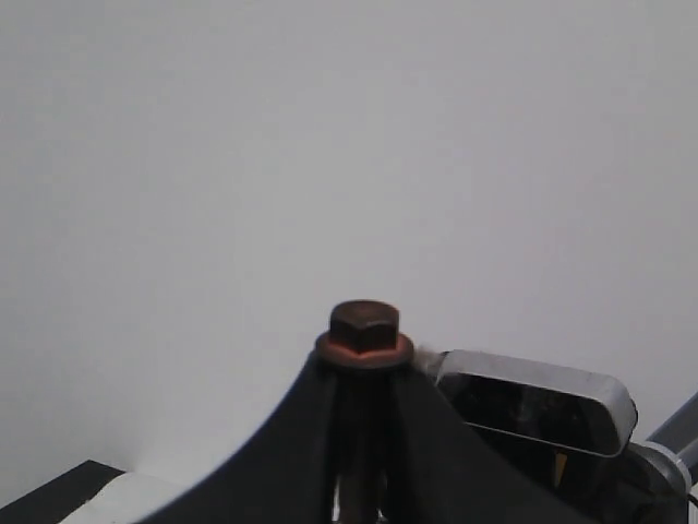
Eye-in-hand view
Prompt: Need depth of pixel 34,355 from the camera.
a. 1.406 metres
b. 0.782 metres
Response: b

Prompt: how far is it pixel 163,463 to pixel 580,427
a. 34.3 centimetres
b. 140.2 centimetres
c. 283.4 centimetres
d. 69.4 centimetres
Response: d

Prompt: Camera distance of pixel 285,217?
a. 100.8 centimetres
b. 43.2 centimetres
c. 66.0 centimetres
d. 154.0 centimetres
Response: c

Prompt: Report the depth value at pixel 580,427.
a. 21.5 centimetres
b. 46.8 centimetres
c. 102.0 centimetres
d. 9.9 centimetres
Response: a

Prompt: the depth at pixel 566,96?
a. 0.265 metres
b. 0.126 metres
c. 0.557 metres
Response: c

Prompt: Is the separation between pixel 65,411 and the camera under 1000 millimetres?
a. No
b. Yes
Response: b

